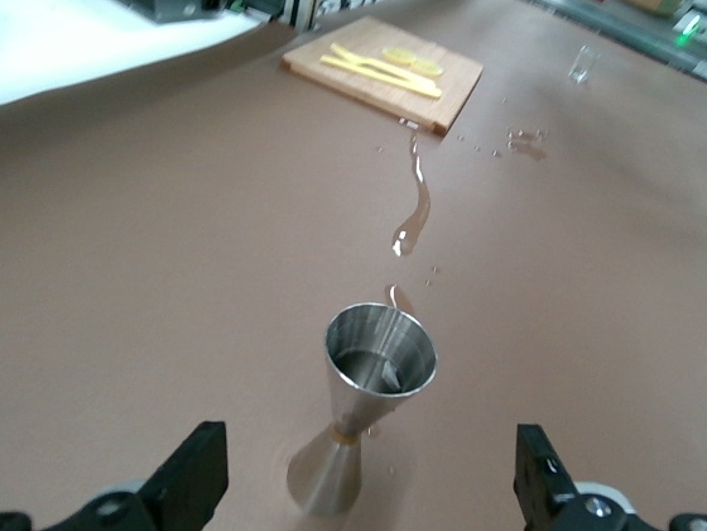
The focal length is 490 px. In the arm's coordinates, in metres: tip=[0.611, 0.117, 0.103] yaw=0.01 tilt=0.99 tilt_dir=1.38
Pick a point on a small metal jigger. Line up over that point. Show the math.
Small metal jigger: pixel (381, 355)
Going straight down, the gripper lands: below the image
Error right in the image ≈ 0.010 m
Error up in the image ≈ 0.057 m
Image right, in the arm's axes = (cos(yaw), sin(yaw)) = (cos(0.01), sin(0.01)) = (1.000, 0.010)
Image up, in the arm's axes = (-sin(yaw), cos(yaw)) = (-0.010, 1.000)
Move = error right × image right + error up × image up = 0.010 × (1.000, 0.010) + 0.057 × (-0.010, 1.000) = (0.009, 0.057) m
Target = tip + move = (0.611, 0.117) + (0.009, 0.057) = (0.620, 0.174) m
Distance to move = √(0.009² + 0.057²) = 0.058 m
Lined up before the move (within 0.02 m)? 0.058 ≥ 0.02, so no
